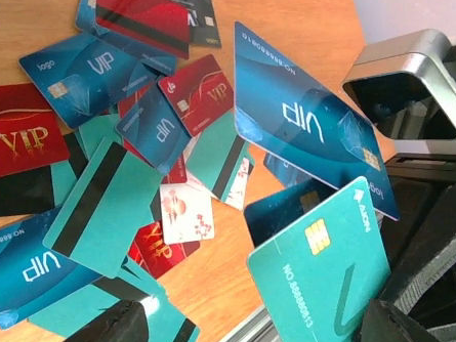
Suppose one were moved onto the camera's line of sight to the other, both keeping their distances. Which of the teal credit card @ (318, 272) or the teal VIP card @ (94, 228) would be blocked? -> the teal VIP card
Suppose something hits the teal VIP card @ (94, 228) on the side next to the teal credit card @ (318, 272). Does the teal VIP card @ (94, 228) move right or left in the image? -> left
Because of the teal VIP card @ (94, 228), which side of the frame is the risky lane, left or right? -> left
